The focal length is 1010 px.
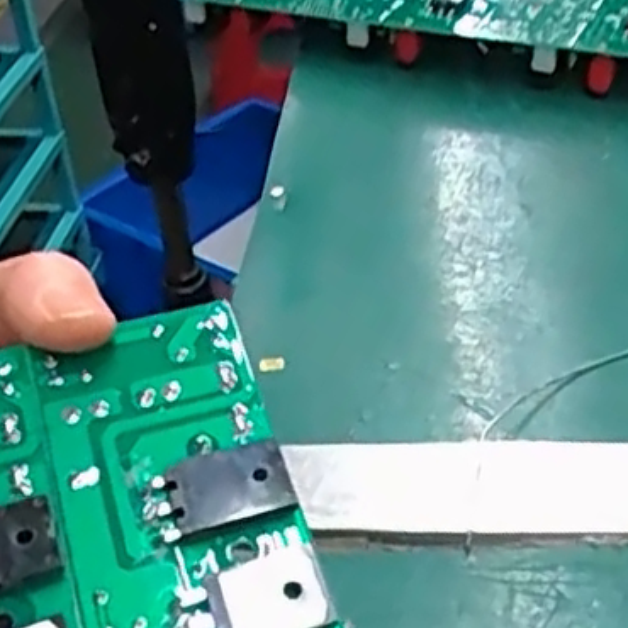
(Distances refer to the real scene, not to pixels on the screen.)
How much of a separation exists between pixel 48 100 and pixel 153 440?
1298 millimetres

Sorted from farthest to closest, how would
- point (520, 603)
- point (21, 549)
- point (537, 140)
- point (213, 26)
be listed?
1. point (213, 26)
2. point (537, 140)
3. point (520, 603)
4. point (21, 549)

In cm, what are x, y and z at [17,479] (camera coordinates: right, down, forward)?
(-5.7, 3.2, 19.7)

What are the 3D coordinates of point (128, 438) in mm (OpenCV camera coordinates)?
(-37, 25, 204)

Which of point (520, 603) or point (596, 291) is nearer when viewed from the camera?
point (520, 603)

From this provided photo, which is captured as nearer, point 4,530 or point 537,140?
point 4,530

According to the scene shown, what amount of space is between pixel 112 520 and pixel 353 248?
206 millimetres

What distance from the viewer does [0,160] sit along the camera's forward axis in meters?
1.429

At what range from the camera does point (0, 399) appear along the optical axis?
0.681 feet

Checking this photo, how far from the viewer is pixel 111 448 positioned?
0.659ft

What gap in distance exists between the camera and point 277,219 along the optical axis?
41.5cm

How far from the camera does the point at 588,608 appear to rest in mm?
255

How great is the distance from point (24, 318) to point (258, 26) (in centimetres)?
35.3

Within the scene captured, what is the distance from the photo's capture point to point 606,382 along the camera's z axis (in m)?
0.317

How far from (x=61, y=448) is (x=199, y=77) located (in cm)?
39.3

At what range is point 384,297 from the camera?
36.4cm

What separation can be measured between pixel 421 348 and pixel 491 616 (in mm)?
103

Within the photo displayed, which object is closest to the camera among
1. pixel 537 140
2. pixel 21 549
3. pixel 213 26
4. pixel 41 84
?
pixel 21 549

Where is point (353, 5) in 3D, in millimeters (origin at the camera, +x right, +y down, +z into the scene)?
(20, -157, 512)

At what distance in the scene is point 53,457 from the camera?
0.199 m

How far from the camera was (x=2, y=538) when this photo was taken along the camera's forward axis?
7.23 inches

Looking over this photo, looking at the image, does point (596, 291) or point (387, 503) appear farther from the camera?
point (596, 291)

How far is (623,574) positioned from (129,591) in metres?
0.139
